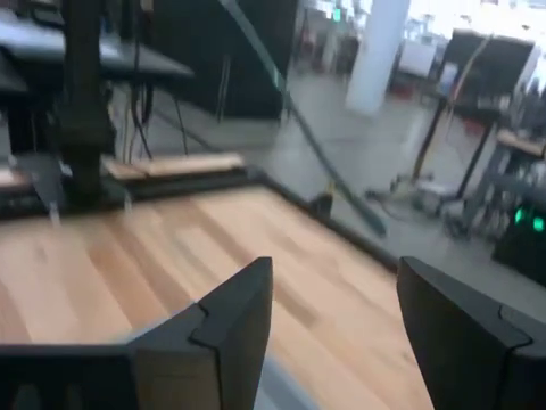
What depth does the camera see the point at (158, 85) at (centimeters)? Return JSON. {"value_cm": 123.8}
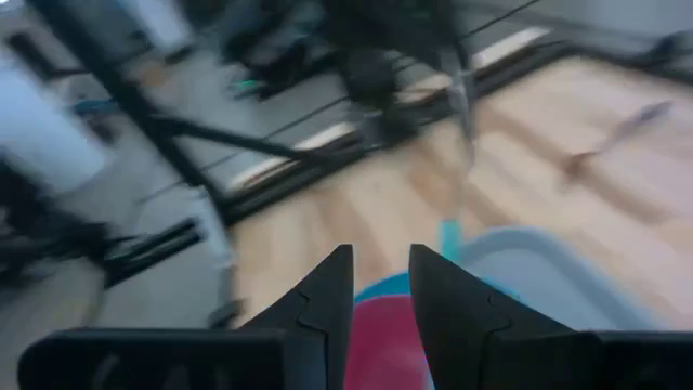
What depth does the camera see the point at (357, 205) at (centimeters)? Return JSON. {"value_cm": 58.8}
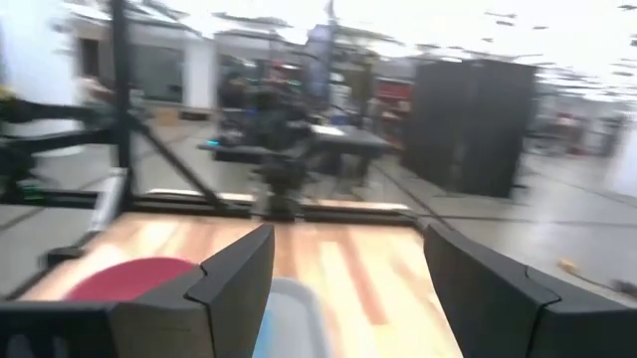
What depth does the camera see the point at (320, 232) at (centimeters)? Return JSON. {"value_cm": 77.9}
